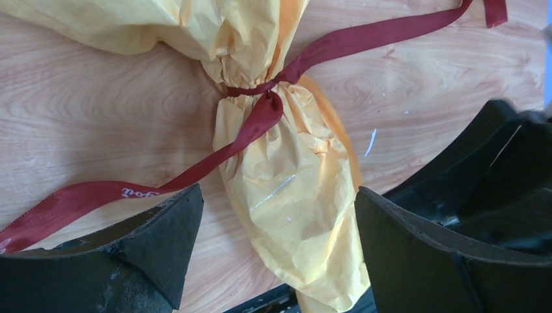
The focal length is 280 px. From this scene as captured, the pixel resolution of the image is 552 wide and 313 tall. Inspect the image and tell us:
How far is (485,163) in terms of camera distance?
17.7 centimetres

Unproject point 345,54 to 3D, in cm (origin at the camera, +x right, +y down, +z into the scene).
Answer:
(6.2, -10.2, 27.3)

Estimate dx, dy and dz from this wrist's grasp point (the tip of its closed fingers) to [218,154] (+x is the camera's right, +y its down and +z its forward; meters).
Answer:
(-0.035, -0.020, 0.015)

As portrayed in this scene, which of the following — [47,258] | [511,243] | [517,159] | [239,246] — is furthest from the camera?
[239,246]

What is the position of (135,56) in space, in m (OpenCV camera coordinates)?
(-0.092, -0.065, 0.176)

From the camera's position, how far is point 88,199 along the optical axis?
16.6cm

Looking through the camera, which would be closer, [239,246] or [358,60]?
[239,246]

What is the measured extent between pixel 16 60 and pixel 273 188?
15.5 centimetres

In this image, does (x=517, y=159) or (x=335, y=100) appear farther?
(x=335, y=100)

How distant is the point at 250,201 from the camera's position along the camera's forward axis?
17.0cm

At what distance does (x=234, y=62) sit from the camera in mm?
163

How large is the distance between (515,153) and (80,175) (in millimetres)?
257

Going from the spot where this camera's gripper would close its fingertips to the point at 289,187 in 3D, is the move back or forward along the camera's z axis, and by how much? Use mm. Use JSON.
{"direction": "forward", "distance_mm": 27}

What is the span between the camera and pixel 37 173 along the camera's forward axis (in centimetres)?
15.5

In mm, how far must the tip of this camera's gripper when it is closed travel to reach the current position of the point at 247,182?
27

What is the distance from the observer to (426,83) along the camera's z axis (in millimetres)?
350

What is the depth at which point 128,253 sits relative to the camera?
0.248 ft

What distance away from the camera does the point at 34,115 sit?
15.3 centimetres

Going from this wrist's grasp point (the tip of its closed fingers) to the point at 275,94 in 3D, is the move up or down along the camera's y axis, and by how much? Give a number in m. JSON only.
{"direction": "up", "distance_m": 0.057}

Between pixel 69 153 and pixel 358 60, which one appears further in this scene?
pixel 358 60

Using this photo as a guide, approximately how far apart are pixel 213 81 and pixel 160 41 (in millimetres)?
42

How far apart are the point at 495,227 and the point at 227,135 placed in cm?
16.1

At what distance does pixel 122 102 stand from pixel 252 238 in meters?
0.119

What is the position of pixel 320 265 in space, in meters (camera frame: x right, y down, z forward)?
(0.027, 0.071, 0.189)

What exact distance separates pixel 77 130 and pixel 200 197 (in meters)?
0.087

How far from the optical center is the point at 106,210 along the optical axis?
17.5 cm

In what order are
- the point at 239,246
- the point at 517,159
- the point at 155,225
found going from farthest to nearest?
the point at 239,246 → the point at 517,159 → the point at 155,225
